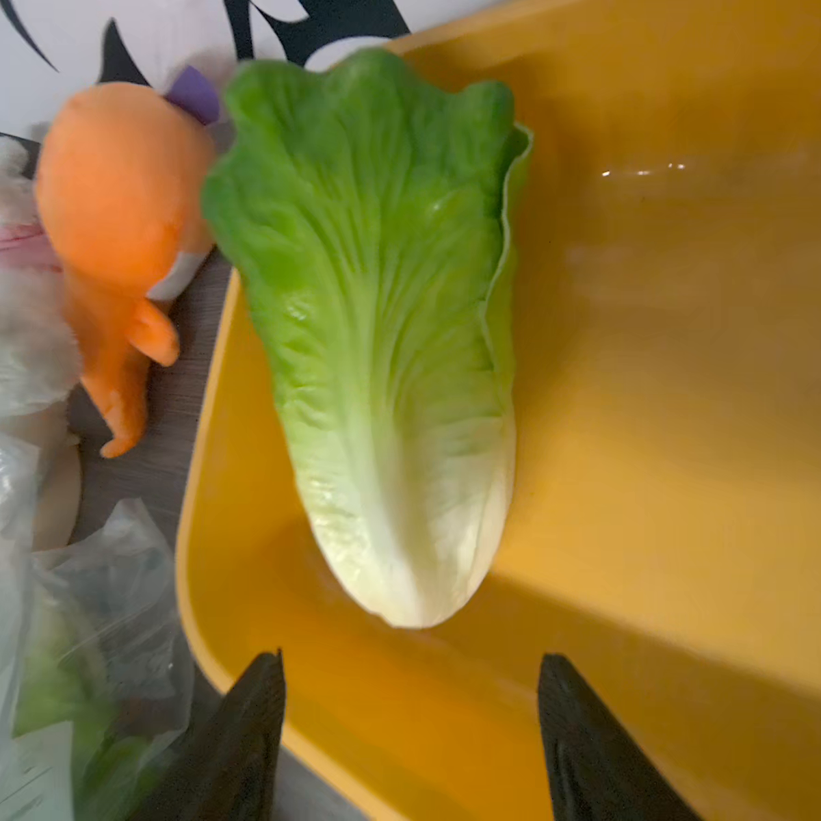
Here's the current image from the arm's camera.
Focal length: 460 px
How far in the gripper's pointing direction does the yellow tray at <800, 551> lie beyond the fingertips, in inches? Depth-wise, along the approach, the yellow tray at <800, 551> lies in front of the fingers by 2.0 in.
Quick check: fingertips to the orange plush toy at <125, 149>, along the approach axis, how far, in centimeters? Measured along the approach axis, the fingertips are short of the orange plush toy at <125, 149> by 22.0 cm.
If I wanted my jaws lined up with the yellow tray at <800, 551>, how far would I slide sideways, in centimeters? Compared with the fingertips, the yellow tray at <800, 551> sits off to the side by 12.0 cm to the right.
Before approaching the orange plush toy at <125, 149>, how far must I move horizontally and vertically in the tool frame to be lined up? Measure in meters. The in-plane displacement from the gripper axis to the orange plush toy at <125, 149> amounts to 0.164 m to the left and 0.097 m up.
